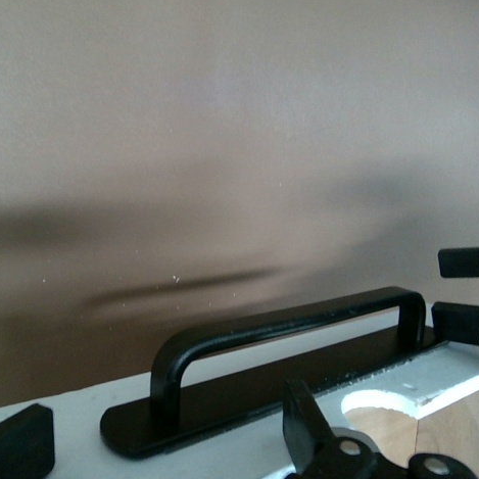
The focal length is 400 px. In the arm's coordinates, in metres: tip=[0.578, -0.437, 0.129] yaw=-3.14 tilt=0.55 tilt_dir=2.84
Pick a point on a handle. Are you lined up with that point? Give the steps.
Handle: pixel (193, 343)
Where the gripper would land: (168, 387)
Error right in the picture ~ 0.011 m
Error up in the picture ~ 0.019 m
Picture right, in the arm's axes = (cos(yaw), sin(yaw)) = (cos(-3.14), sin(-3.14)) = (-1.000, -0.002)
Picture up, in the arm's axes = (-sin(yaw), cos(yaw)) = (0.002, -1.000)
Move = error right * picture right + error up * picture up = 0.011 * (-1.000, -0.002) + 0.019 * (0.002, -1.000) = (-0.011, -0.019) m
Target = tip + move = (0.578, -0.437) + (-0.011, -0.019) = (0.567, -0.456) m
Distance to move = sqrt((-0.011)**2 + (-0.019)**2) = 0.022 m
Lined up (within 0.02 m)? 0.022 >= 0.02, so no
